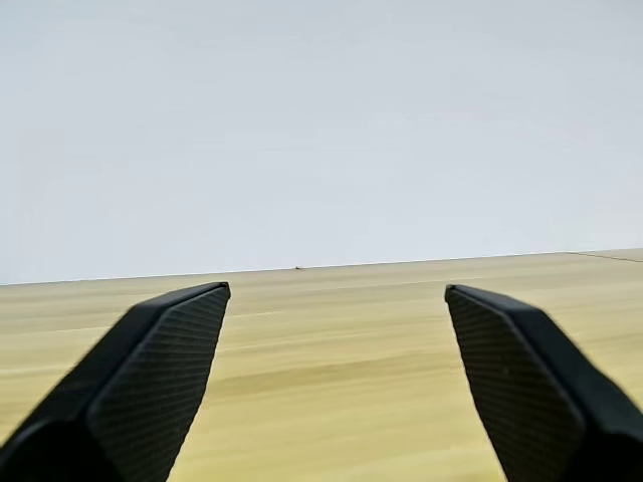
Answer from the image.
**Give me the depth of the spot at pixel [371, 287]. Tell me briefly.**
Roughly 0.576 m from the viewpoint.

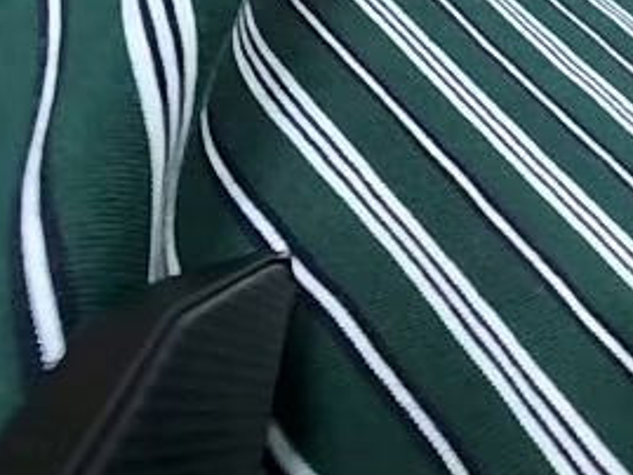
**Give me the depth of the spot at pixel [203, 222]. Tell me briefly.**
Roughly 0.118 m from the viewpoint.

